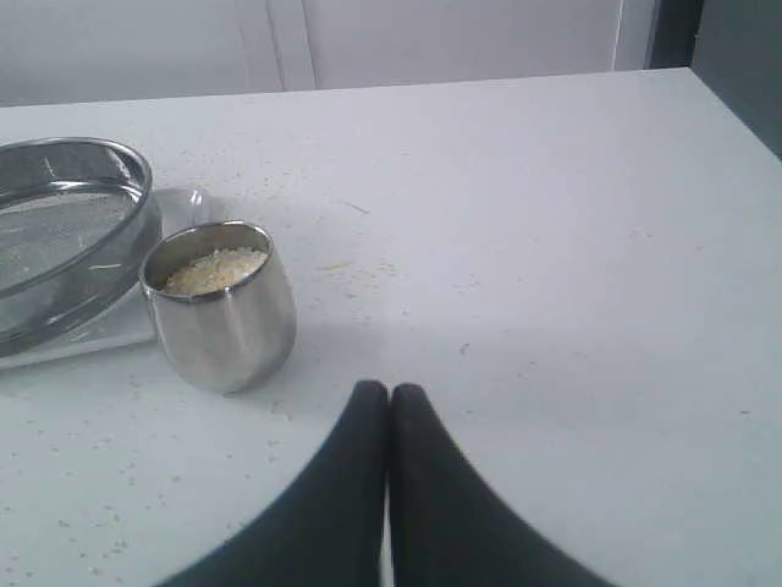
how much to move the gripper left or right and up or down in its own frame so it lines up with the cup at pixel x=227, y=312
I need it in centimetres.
left 7.7 cm; down 5.2 cm
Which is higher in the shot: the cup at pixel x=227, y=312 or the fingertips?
the cup at pixel x=227, y=312
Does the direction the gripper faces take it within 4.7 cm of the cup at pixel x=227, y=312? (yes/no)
no
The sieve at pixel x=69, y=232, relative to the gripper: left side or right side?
left
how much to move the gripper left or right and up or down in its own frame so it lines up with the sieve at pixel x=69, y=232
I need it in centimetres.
left 25.1 cm; down 7.1 cm
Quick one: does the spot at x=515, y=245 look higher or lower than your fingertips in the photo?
higher
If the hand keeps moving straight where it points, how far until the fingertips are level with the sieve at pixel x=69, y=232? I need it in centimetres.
about 36.6 cm
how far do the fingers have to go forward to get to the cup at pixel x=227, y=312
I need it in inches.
about 6.7 in
